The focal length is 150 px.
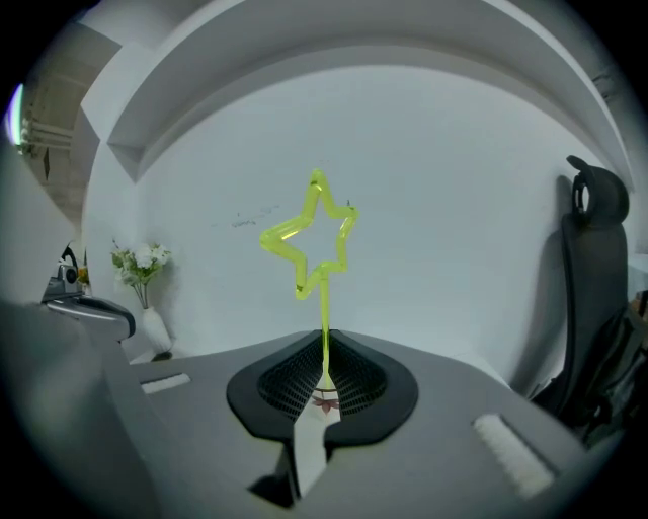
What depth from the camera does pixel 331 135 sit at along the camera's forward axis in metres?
0.199

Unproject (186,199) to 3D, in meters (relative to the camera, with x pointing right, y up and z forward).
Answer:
(-0.306, 0.127, 0.257)

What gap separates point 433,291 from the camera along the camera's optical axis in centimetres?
20.3

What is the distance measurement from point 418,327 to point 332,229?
0.209 meters

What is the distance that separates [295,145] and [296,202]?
9.6cm

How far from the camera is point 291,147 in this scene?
21.1cm

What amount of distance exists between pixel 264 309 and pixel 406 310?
0.772 ft

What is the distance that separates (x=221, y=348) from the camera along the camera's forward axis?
0.939 feet

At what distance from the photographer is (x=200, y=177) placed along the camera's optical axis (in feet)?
0.805

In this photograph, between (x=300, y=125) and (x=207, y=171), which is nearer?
(x=300, y=125)

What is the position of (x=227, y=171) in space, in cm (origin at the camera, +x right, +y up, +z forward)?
(-18.2, 15.8, 23.4)

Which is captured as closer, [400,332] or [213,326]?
[400,332]

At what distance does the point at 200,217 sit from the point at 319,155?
25.8 centimetres

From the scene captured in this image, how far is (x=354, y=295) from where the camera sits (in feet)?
0.732

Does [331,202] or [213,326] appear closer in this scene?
[331,202]

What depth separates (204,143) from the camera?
23.6 cm

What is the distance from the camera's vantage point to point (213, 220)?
0.820 feet

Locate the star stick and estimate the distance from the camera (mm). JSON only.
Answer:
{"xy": [309, 235], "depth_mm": 223}
